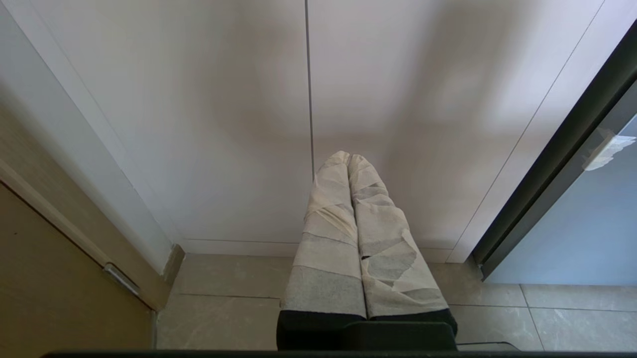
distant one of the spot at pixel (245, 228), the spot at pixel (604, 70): spot at pixel (245, 228)
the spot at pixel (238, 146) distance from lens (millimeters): 760
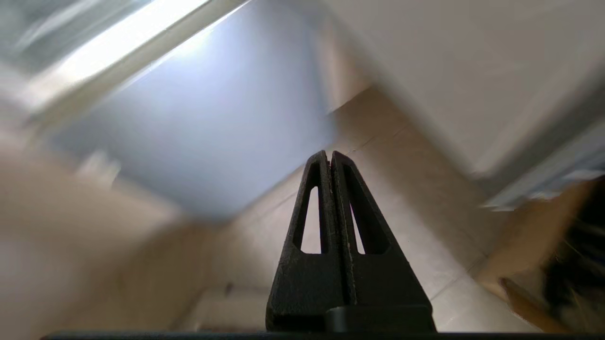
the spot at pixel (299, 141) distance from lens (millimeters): 1107
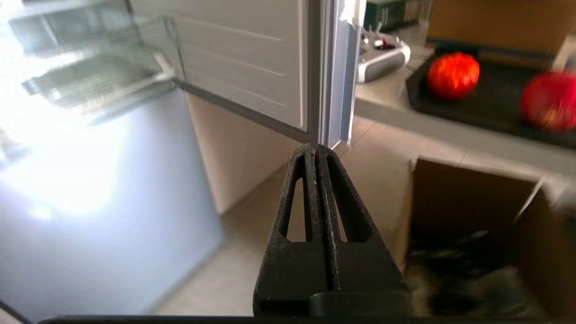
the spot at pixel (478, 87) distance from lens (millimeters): 574
